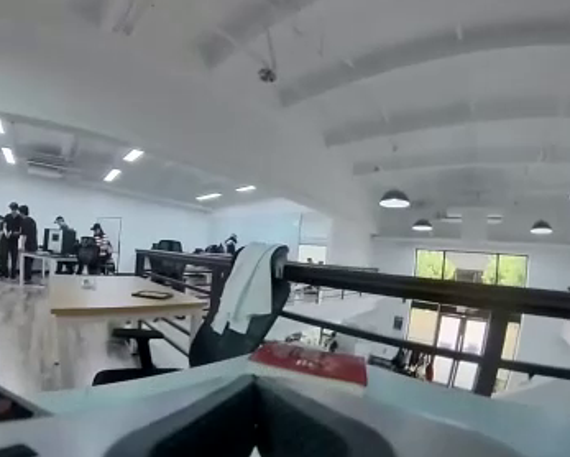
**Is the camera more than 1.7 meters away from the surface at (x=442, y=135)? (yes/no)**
yes

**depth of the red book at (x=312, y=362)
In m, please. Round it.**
0.5

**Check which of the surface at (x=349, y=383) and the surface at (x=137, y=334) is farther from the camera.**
surface at (x=137, y=334)

